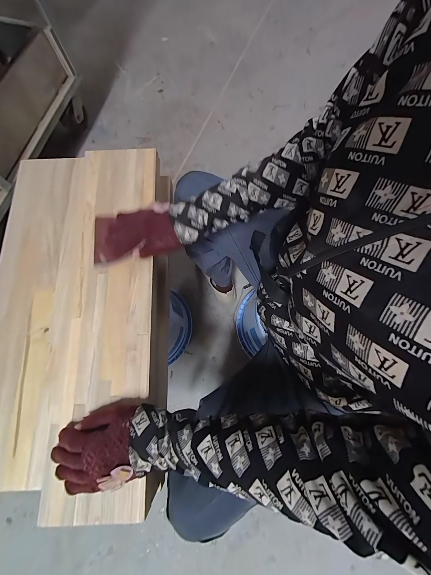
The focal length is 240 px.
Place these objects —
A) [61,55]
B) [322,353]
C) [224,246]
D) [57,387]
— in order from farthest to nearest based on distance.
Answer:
1. [61,55]
2. [224,246]
3. [57,387]
4. [322,353]

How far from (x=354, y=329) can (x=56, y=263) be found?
20.49 inches

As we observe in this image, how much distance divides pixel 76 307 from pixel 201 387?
565 millimetres

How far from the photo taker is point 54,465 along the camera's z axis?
0.340 metres

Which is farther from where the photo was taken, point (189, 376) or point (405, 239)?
point (189, 376)

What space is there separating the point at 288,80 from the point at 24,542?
2133mm

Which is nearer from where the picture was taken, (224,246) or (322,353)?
(322,353)

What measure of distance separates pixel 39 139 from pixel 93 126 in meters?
0.354

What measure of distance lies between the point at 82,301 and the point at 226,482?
0.340m

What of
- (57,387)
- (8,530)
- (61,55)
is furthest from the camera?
(61,55)

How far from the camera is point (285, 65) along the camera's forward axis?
4.041 feet

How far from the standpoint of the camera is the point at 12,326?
44.0cm

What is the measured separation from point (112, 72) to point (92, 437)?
167.3 centimetres

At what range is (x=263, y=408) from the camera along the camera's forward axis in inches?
15.97

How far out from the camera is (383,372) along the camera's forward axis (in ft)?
0.521

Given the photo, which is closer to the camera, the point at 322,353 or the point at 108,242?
the point at 322,353

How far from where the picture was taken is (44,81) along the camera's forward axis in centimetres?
87.5

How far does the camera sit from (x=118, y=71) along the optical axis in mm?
1246

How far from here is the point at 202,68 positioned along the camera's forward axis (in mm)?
1259

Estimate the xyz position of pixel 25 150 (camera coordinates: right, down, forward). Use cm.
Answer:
(-68.8, -49.5, 86.3)

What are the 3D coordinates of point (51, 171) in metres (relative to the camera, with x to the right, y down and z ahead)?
(-0.362, -0.255, 0.525)

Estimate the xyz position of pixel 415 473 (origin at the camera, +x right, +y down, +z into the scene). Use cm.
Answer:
(12.9, 12.1, 15.5)

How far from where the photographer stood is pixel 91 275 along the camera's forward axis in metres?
0.419
